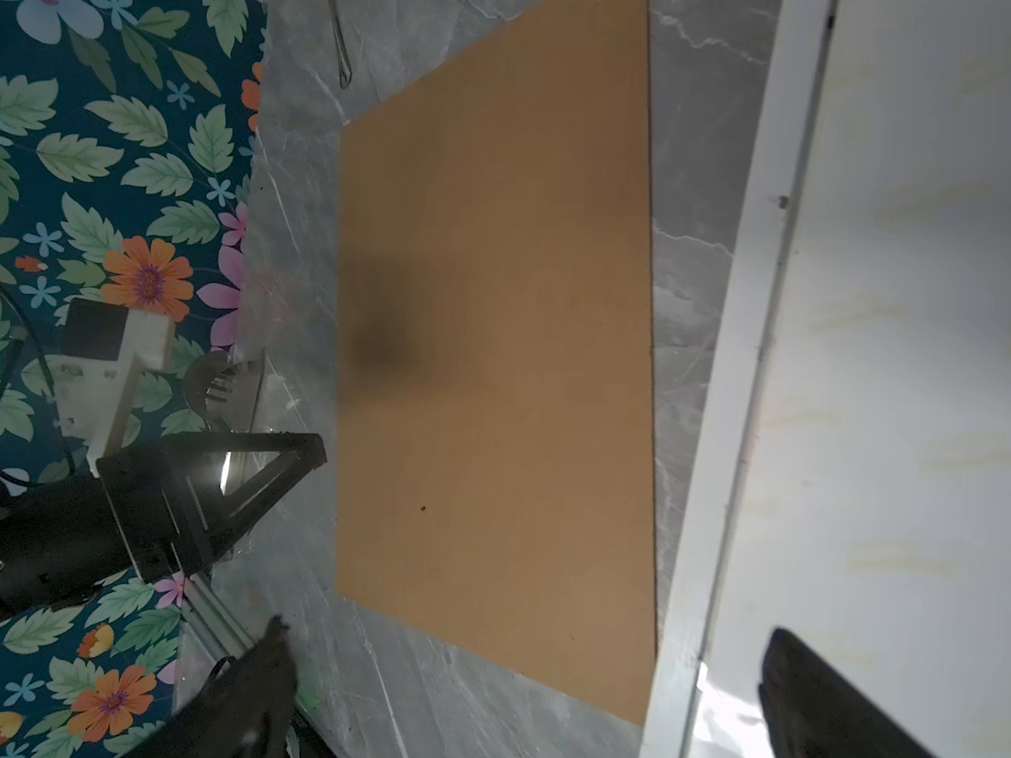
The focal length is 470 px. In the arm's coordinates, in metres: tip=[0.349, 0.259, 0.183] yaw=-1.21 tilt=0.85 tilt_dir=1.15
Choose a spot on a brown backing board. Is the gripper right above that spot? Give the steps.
Brown backing board: at (496, 219)
Going straight down, the gripper lands at: (725, 534)
Gap right in the image: about -0.143 m
Gap up in the image: about 0.179 m
Image right, in the arm's axes = (cos(yaw), sin(yaw)) = (cos(-1.21), sin(-1.21)) = (0.353, -0.936)
Image up, in the arm's axes = (-sin(yaw), cos(yaw)) = (0.936, 0.353)
Move = gap right * image right + gap up * image up = -0.143 * (0.353, -0.936) + 0.179 * (0.936, 0.353) = (0.117, 0.197) m
Goal = tip + move = (0.349, 0.259) + (0.117, 0.197) = (0.466, 0.456) m
Length of the move = sqrt(0.117^2 + 0.197^2) = 0.229 m
Lined up (within 0.02 m)? 0.229 >= 0.02, so no
